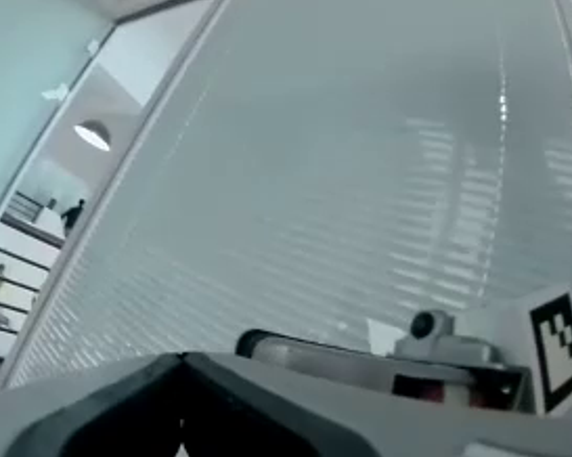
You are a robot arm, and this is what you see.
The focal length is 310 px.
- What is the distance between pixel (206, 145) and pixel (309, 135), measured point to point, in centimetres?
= 27.2
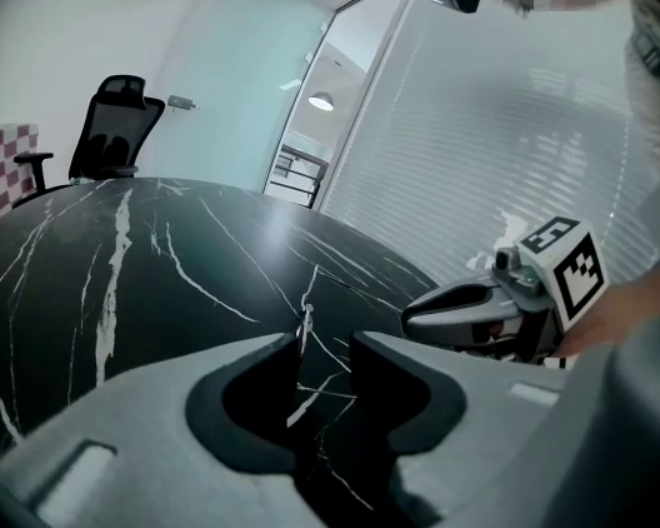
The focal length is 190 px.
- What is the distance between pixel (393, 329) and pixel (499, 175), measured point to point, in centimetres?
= 48.6
